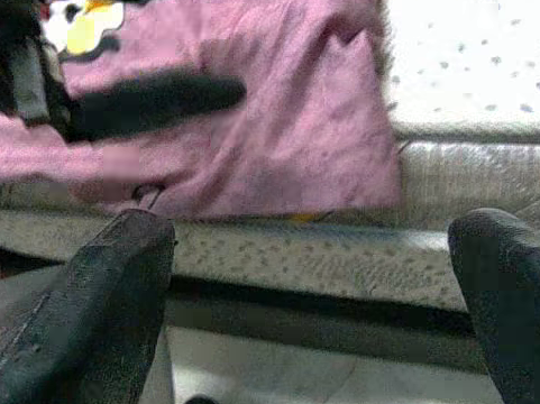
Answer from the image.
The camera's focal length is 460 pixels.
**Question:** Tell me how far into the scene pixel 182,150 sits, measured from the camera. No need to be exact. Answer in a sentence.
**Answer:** The camera sees pixel 182,150 at a depth of 29 centimetres.

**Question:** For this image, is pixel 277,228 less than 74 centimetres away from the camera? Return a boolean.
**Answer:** true

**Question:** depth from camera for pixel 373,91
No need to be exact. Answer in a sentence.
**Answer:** From where the picture was taken, pixel 373,91 is about 25 centimetres away.

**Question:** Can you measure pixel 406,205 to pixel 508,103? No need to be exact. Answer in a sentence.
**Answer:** Measured point to point, pixel 406,205 and pixel 508,103 are 8 centimetres apart.

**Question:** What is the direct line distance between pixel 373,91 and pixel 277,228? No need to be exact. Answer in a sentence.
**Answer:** Taking depth into account, pixel 373,91 and pixel 277,228 are 12 centimetres apart.

